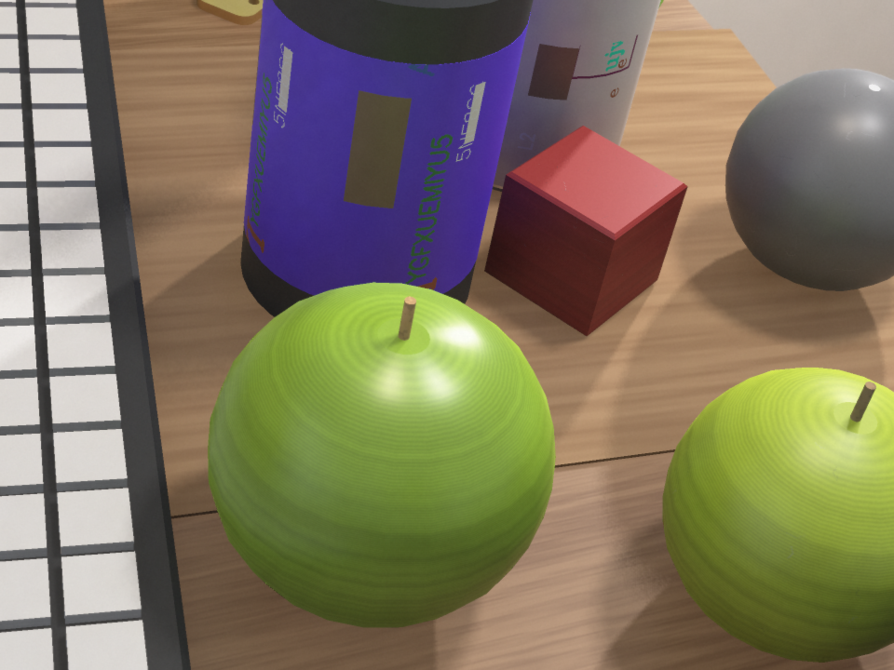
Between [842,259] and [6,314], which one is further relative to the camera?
[842,259]

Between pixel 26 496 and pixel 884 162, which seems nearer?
pixel 26 496

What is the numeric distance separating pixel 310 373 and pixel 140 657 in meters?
0.070

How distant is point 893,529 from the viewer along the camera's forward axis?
1.104ft

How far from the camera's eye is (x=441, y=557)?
324 mm

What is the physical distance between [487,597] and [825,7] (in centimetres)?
142.8

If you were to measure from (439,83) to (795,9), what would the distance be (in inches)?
54.09

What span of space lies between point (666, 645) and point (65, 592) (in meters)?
0.141

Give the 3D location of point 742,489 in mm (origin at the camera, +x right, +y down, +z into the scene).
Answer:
(65, 34, 343)

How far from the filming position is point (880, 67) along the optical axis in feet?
5.846

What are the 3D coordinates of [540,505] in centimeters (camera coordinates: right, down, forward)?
(2.0, 3.7, 34.1)

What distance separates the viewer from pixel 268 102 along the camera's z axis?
1.310 feet

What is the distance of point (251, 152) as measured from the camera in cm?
42.1

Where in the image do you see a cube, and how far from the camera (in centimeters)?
(583,228), 43.1 centimeters

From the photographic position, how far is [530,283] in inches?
17.88

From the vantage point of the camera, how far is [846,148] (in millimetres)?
438

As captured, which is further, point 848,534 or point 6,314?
point 6,314

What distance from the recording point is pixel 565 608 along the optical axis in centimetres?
37.7
